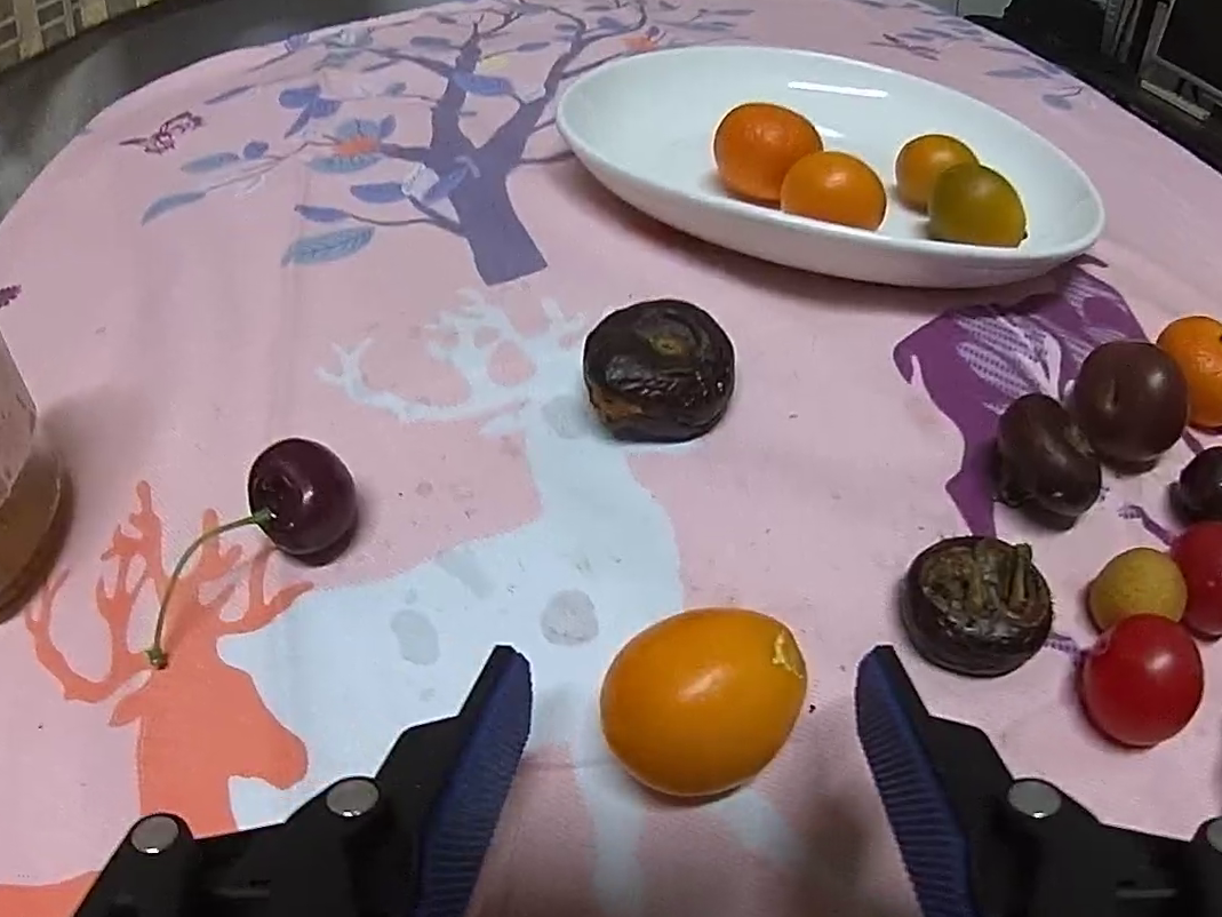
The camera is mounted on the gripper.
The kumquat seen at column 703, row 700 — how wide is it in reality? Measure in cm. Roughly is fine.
4 cm.
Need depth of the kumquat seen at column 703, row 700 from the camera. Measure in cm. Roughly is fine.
12 cm.
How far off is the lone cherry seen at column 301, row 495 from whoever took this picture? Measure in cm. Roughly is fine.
15 cm.
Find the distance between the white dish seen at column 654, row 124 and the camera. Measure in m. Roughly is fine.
0.32 m.
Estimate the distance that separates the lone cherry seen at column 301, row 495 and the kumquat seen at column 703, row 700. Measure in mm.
106 mm.
